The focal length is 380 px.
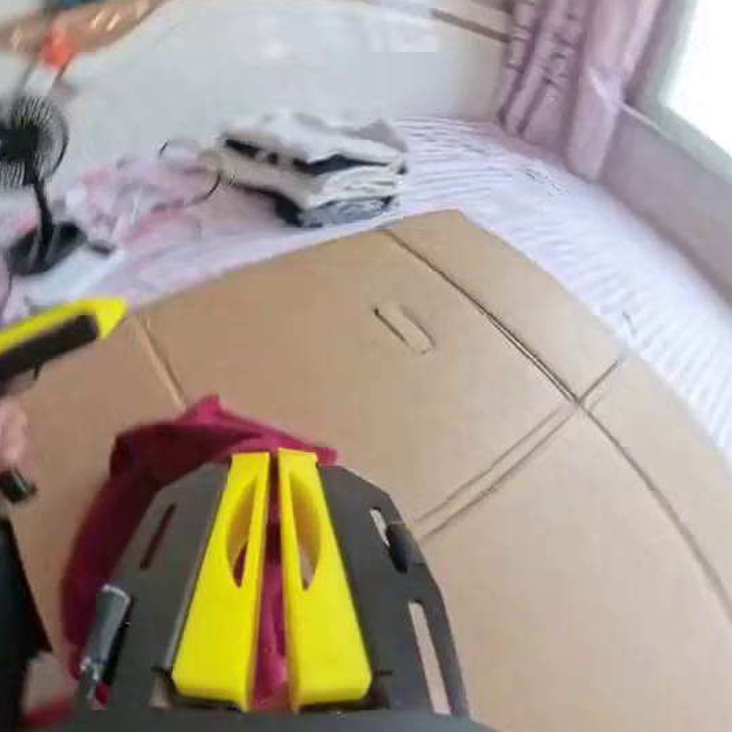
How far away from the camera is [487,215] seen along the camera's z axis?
37.05 inches

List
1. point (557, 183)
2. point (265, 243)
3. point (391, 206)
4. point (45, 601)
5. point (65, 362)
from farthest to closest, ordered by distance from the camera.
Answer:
point (557, 183), point (391, 206), point (265, 243), point (65, 362), point (45, 601)

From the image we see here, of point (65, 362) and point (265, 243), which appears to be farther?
point (265, 243)

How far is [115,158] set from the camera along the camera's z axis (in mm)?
781

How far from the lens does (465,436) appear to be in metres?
0.467

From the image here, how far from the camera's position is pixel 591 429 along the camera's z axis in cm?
52.5

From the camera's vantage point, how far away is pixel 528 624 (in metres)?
0.327

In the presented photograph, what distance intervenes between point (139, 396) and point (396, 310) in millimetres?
392

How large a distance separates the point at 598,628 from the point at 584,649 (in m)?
0.032

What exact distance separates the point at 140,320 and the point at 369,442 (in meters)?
0.375

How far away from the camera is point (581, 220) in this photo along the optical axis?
1116 millimetres

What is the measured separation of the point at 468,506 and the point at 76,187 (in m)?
1.023

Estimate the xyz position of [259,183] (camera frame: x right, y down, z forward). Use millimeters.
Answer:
(-200, -391, 751)

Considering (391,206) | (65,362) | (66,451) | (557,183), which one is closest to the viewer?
(66,451)

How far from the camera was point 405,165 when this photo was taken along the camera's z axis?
803 millimetres

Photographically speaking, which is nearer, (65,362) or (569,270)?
(65,362)

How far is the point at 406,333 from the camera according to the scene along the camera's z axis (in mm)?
569

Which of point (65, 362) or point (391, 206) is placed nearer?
point (65, 362)

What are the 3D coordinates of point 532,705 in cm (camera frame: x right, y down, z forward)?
(19.2, 31.3, 27.0)

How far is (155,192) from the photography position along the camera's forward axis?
0.746 metres

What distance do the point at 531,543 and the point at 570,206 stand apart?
116.9cm

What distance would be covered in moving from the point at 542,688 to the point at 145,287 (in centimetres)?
75.6

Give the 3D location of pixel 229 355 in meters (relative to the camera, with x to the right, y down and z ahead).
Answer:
(-0.176, -0.018, 0.482)
